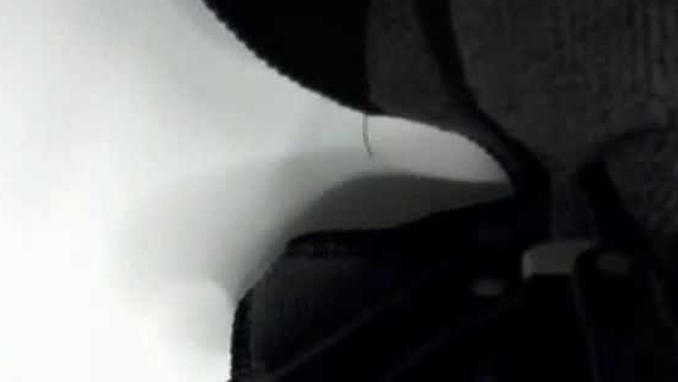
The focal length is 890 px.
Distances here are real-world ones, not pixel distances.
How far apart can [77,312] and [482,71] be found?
5.18 inches

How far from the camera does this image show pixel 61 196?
8.53 inches

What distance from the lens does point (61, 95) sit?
0.672 feet

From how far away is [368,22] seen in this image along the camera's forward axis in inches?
6.51

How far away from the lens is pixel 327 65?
176 millimetres

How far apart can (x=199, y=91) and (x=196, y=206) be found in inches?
1.15

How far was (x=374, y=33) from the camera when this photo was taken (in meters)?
0.165

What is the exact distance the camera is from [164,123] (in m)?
0.207

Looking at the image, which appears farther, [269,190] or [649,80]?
[269,190]

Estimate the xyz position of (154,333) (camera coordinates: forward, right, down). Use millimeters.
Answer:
(235, -45, 35)

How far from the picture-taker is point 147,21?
0.642 ft

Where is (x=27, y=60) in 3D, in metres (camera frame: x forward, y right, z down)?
(0.201, -0.066, -0.028)

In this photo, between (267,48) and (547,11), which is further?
(267,48)

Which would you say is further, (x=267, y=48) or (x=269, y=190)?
(x=269, y=190)

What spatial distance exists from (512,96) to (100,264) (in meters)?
0.121

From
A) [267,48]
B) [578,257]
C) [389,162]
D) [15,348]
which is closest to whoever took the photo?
[578,257]

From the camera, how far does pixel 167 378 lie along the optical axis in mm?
241

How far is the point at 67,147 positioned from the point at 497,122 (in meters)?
0.106

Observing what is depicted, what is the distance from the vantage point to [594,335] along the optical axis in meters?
0.102

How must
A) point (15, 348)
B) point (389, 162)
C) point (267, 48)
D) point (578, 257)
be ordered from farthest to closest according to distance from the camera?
1. point (15, 348)
2. point (389, 162)
3. point (267, 48)
4. point (578, 257)

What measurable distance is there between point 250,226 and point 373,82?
6.1cm

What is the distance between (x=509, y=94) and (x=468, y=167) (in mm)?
64

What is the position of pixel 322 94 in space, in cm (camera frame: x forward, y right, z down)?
(18.5, -0.3, -2.0)
